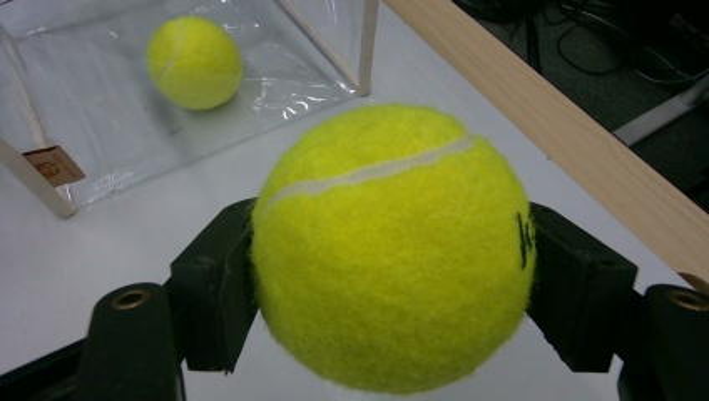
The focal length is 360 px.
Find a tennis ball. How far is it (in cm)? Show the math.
Location: (193, 55)
Opposite edges: (163, 93), (225, 32)
Span in pixels = sqrt((225 - 163)^2 + (93 - 32)^2) = 87 px
Real span ≈ 6.3 cm
Depth = focal length * real span / span in pixels = 360 * 6.3 / 87 = 26.1 cm
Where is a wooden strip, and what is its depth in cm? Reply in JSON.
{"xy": [666, 221], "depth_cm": 29.7}
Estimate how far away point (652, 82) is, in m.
1.310
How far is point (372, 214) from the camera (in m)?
0.066
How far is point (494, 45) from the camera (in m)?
0.397
